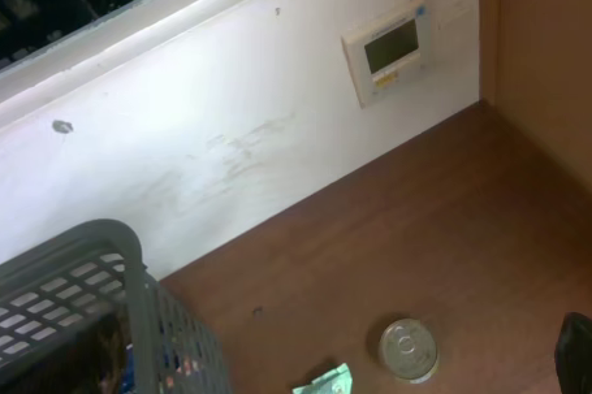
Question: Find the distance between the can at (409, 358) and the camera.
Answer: It's 0.529 metres away.

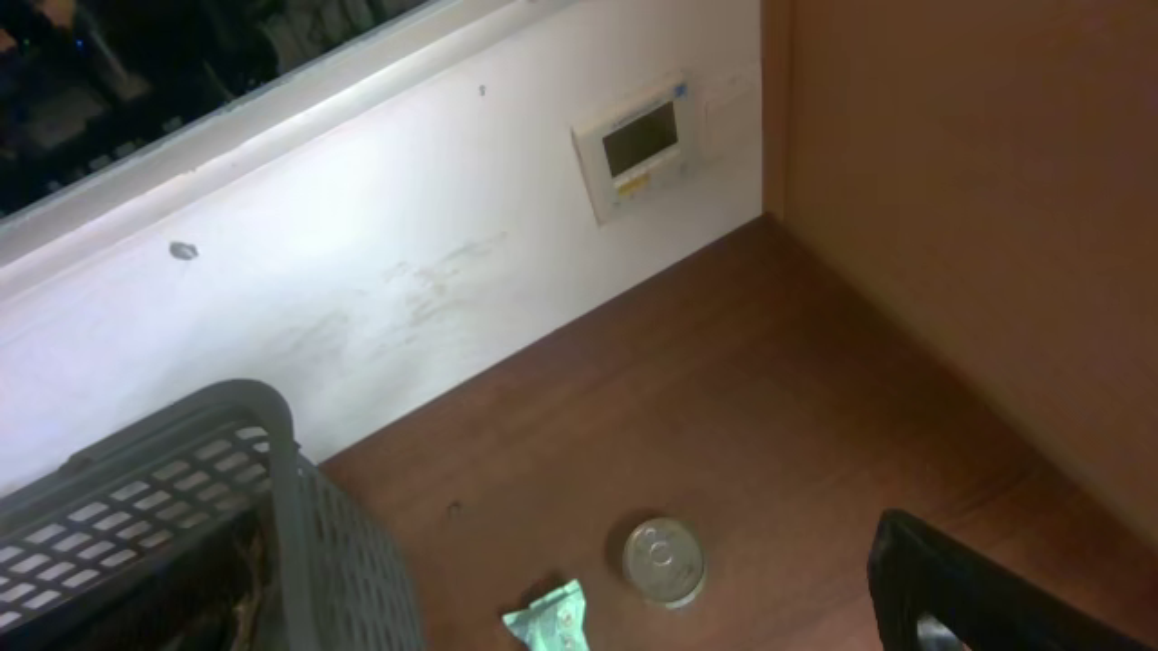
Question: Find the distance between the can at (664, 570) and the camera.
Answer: It's 0.530 metres away.

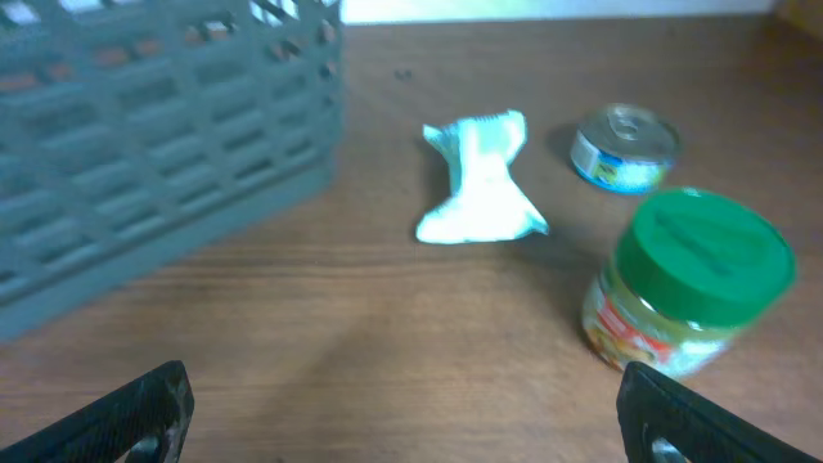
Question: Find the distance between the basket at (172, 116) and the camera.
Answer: It's 0.213 metres away.

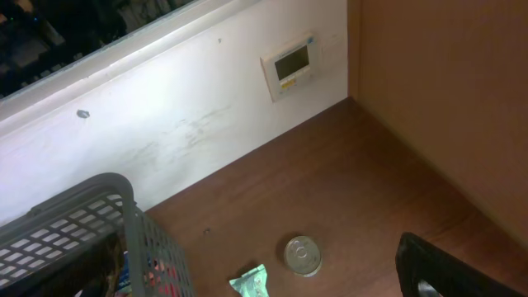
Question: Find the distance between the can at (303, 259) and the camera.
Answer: It's 0.530 metres away.

